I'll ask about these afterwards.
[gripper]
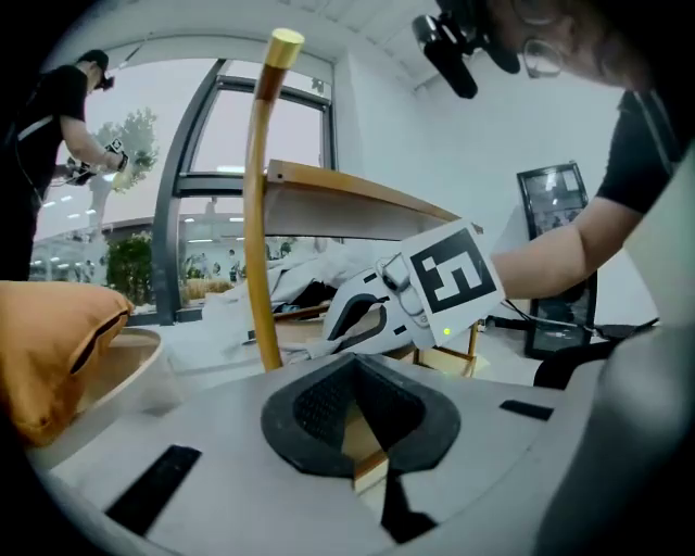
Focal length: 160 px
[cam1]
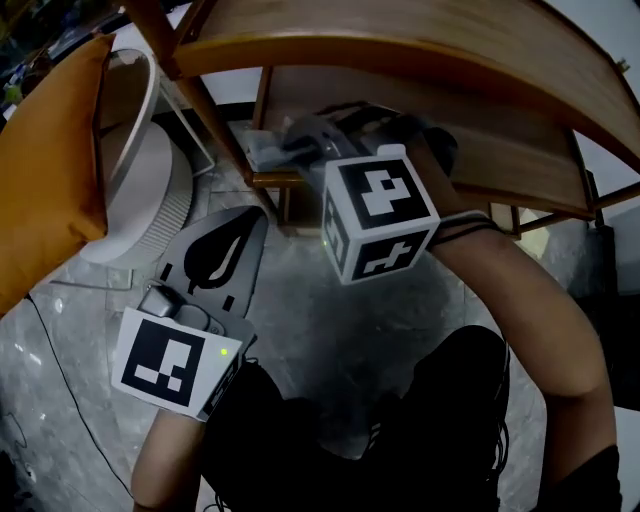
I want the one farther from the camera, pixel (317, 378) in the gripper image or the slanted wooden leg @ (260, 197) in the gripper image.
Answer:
the slanted wooden leg @ (260, 197) in the gripper image
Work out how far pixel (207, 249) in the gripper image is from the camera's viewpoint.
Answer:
695 millimeters
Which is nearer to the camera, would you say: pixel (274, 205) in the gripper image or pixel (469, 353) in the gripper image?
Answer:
pixel (274, 205) in the gripper image
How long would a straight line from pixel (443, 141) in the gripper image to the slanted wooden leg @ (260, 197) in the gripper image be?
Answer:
1834 millimeters
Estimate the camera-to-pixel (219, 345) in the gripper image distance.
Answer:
400 millimeters
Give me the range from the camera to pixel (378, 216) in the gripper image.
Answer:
259 millimeters
